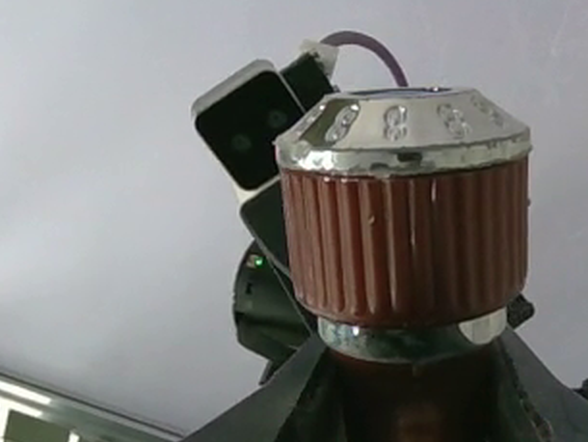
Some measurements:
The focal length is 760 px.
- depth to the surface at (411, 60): 764 mm
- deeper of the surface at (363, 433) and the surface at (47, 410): The surface at (47, 410)
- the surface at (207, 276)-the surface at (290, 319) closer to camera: The surface at (290, 319)
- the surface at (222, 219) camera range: 841 mm
